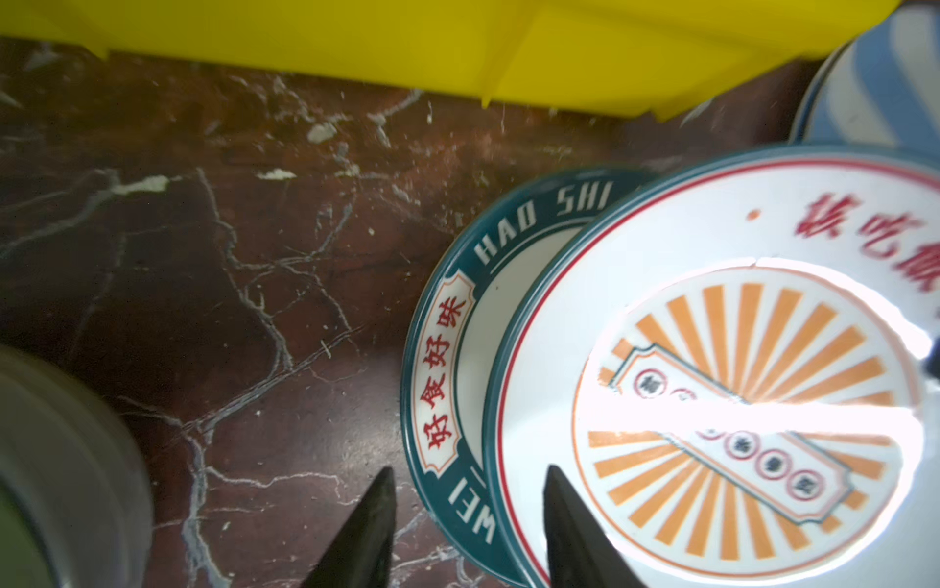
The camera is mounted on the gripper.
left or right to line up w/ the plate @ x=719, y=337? In the photo, the plate @ x=719, y=337 is found to the right of the gripper.
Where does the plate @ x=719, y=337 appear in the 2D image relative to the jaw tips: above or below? The plate @ x=719, y=337 appears above the jaw tips in the 2D image.
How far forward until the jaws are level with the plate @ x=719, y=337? Along the gripper's pointing direction, the plate @ x=719, y=337 lies ahead of the fingertips by 45 mm.
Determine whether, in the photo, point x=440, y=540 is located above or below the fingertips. Point x=440, y=540 appears below the fingertips in the photo.
